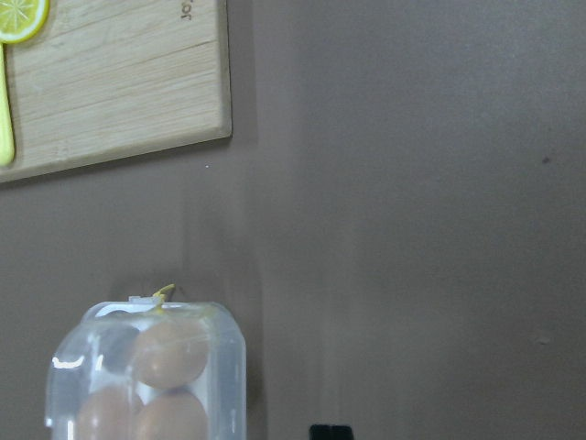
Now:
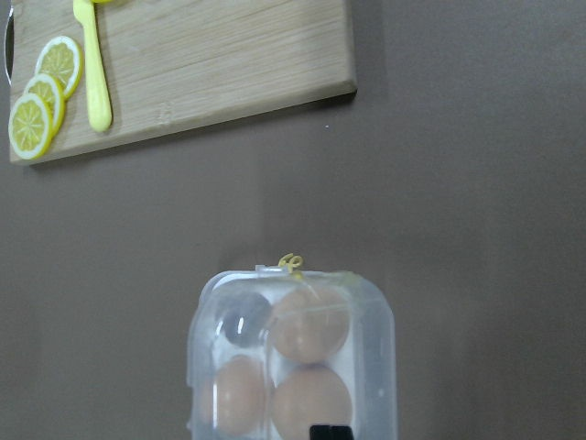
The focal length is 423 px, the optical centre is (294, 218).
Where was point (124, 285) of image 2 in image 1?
[24, 313]
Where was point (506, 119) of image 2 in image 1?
[351, 166]
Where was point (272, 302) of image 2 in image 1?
[141, 331]
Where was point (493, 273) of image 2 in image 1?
[339, 303]
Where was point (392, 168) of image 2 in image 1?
[260, 206]
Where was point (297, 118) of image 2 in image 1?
[181, 158]
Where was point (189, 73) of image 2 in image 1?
[85, 114]
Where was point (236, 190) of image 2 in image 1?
[127, 223]
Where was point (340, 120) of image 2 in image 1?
[218, 162]
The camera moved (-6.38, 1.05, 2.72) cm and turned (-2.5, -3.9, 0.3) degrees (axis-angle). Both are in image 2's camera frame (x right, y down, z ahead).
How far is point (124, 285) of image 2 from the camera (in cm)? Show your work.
In image 1: (24, 313)
Lens distortion: small
With the camera's turn undone = (24, 313) rotated by (2.5, 3.9, -0.3) degrees = (65, 292)
Shift in x = 65 - 124 = -59 px
Pixels from centre = 65 - 294 = -229 px
Depth = (focal length * move right - pixels from centre * move ahead) / shift = (423 * (-6.38) - (-229) * 2.72) / (-59) = (-2698.74 - (-622.88)) / (-59) = -2075.86 / (-59) = 35.2 cm
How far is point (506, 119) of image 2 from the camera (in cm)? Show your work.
In image 1: (351, 166)
Lens distortion: small
With the camera's turn undone = (351, 166) rotated by (2.5, 3.9, -0.3) degrees = (381, 146)
Shift in x = 381 - 506 = -125 px
Pixels from centre = 381 - 294 = 87 px
Depth = (focal length * move right - pixels from centre * move ahead) / shift = (423 * (-6.38) - 87 * 2.72) / (-125) = (-2698.74 - 236.64) / (-125) = -2935.38 / (-125) = 23.5 cm
